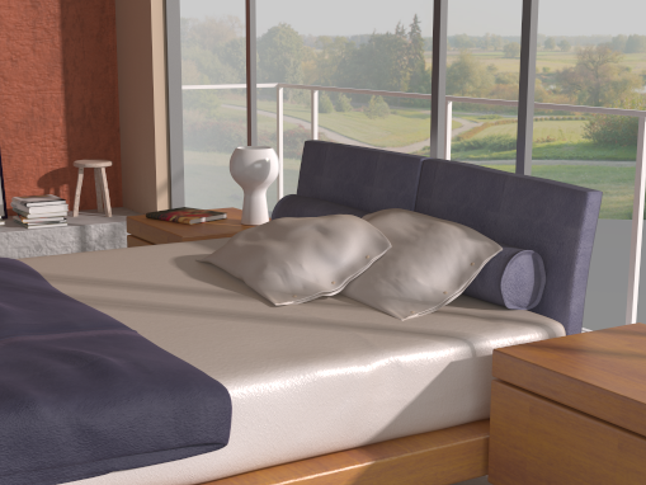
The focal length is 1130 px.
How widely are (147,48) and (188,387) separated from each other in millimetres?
4543

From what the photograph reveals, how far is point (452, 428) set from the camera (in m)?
3.17

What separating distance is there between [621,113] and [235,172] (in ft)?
5.49

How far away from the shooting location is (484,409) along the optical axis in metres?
3.19

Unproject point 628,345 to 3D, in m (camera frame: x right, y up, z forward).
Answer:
(0.84, -0.28, 3.08)

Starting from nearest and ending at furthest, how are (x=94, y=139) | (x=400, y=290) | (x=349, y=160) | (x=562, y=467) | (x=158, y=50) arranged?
(x=562, y=467) < (x=400, y=290) < (x=349, y=160) < (x=158, y=50) < (x=94, y=139)

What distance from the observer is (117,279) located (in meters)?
3.87

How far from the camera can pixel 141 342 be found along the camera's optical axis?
3.05m

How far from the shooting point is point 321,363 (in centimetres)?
290

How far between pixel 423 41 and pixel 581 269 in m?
20.3

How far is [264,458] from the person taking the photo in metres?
2.83

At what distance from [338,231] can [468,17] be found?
20048 millimetres

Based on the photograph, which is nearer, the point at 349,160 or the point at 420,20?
the point at 349,160

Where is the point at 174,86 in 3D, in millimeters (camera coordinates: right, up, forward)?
(-908, 948, 6924)

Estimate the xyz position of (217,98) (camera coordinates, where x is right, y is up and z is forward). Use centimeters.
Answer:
(-224, 305, 2406)

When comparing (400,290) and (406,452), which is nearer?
(406,452)

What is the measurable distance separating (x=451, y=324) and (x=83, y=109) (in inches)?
180

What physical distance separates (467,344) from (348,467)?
512 millimetres

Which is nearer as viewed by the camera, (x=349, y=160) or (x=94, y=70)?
(x=349, y=160)

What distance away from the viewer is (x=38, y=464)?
2474 mm

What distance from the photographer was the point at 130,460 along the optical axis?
8.52ft

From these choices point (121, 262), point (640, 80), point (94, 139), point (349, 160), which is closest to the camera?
point (121, 262)

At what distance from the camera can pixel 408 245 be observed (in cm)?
362
